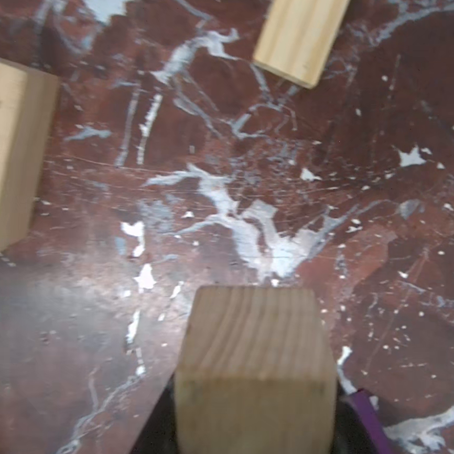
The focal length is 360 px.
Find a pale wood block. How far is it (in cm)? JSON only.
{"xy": [256, 381], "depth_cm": 6.3}
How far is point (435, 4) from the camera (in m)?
0.162
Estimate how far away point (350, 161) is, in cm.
17.2
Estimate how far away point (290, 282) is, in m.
0.180
